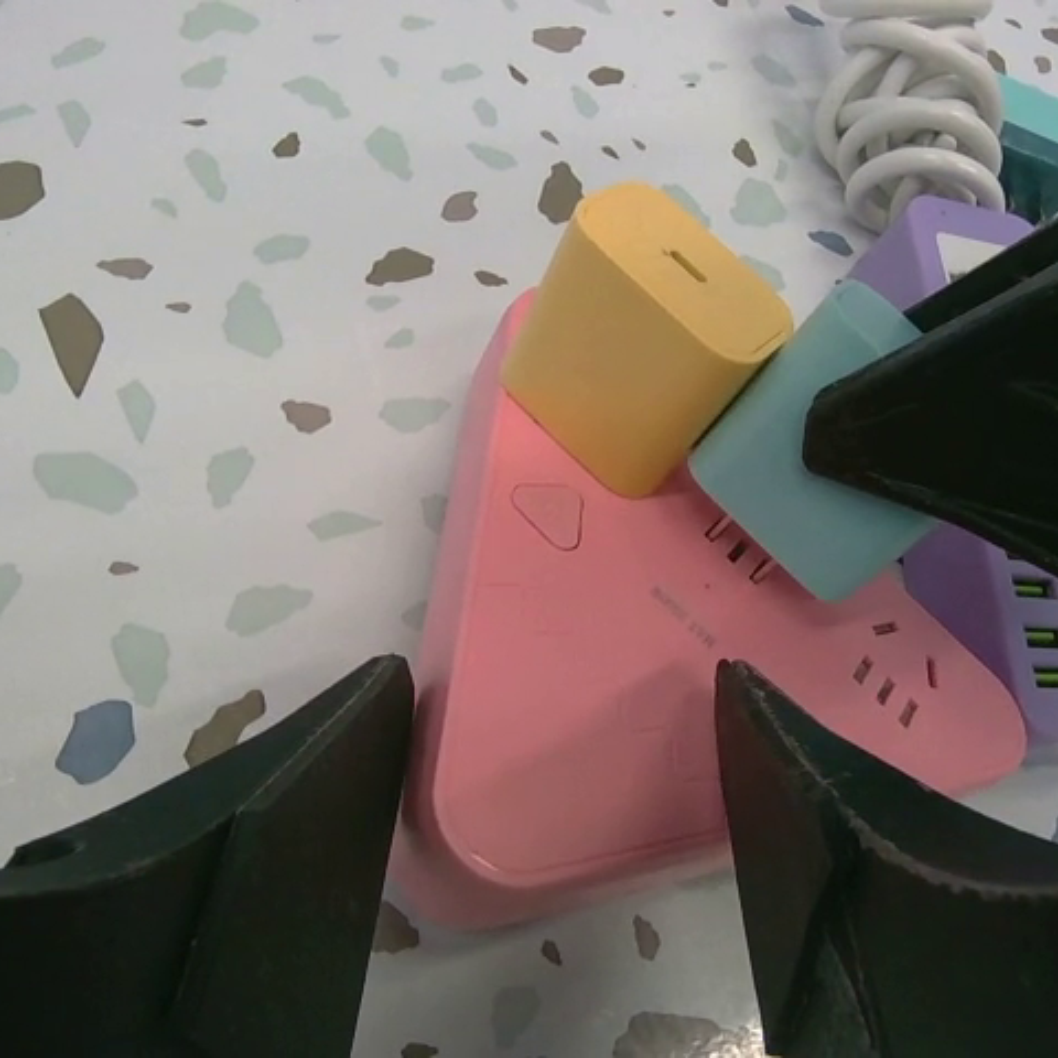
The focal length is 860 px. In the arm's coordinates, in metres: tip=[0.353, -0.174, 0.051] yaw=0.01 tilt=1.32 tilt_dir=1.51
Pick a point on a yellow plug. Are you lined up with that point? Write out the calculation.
Yellow plug: pixel (651, 325)
Where the gripper would land, going straight down: (561, 677)
Gap right in the image ≈ 0.008 m
Gap up in the image ≈ 0.053 m
Image right, in the arm's axes = (cos(yaw), sin(yaw)) = (cos(0.01), sin(0.01)) = (1.000, 0.010)
Image up, in the arm's axes = (-sin(yaw), cos(yaw)) = (-0.010, 1.000)
Move = gap right × image right + gap up × image up = 0.008 × (1.000, 0.010) + 0.053 × (-0.010, 1.000) = (0.007, 0.053) m
Goal = tip + move = (0.353, -0.174) + (0.007, 0.053) = (0.360, -0.121) m
Length of the move = √(0.007² + 0.053²) = 0.053 m
Lined up (within 0.02 m)? 0.053 ≥ 0.02, so no
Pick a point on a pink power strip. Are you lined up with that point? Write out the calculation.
Pink power strip: pixel (587, 607)
Where the gripper would land, going straight down: (561, 677)
Gap right in the image ≈ 0.004 m
Gap up in the image ≈ 0.013 m
Image right, in the arm's axes = (cos(yaw), sin(yaw)) = (cos(0.01), sin(0.01)) = (1.000, 0.010)
Image up, in the arm's axes = (-sin(yaw), cos(yaw)) = (-0.010, 1.000)
Move = gap right × image right + gap up × image up = 0.004 × (1.000, 0.010) + 0.013 × (-0.010, 1.000) = (0.004, 0.013) m
Goal = tip + move = (0.353, -0.174) + (0.004, 0.013) = (0.357, -0.161) m
Length of the move = √(0.004² + 0.013²) = 0.014 m
Lined up (within 0.02 m)? 0.014 < 0.02, so yes
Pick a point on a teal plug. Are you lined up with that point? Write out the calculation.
Teal plug: pixel (1043, 164)
Where the gripper would land, going straight down: (561, 677)
Gap right in the image ≈ 0.169 m
Gap up in the image ≈ 0.201 m
Image right, in the arm's axes = (cos(yaw), sin(yaw)) = (cos(0.01), sin(0.01)) = (1.000, 0.010)
Image up, in the arm's axes = (-sin(yaw), cos(yaw)) = (-0.010, 1.000)
Move = gap right × image right + gap up × image up = 0.169 × (1.000, 0.010) + 0.201 × (-0.010, 1.000) = (0.167, 0.203) m
Goal = tip + move = (0.353, -0.174) + (0.167, 0.203) = (0.520, 0.029) m
Length of the move = √(0.167² + 0.203²) = 0.263 m
Lined up (within 0.02 m)? 0.263 ≥ 0.02, so no
